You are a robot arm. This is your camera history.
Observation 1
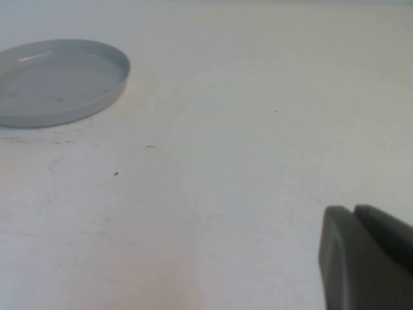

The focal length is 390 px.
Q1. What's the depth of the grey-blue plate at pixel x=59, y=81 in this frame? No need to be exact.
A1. It's 46 cm away.

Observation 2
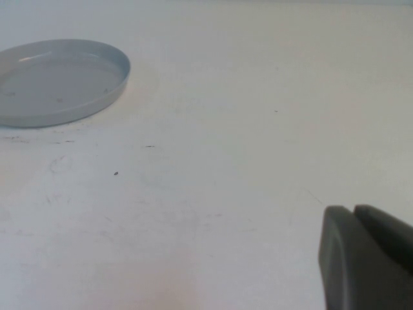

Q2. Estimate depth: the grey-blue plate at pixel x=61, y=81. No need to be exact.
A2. Estimated at 46 cm.

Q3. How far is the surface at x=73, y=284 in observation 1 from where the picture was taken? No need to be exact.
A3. The camera is 26 cm from the surface at x=73, y=284 in observation 1.

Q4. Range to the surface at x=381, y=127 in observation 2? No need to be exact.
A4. Estimated at 42 cm.

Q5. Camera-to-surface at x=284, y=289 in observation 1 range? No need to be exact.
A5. About 26 cm.

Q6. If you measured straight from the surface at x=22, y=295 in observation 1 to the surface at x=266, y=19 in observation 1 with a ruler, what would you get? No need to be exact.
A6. Just about 56 cm.

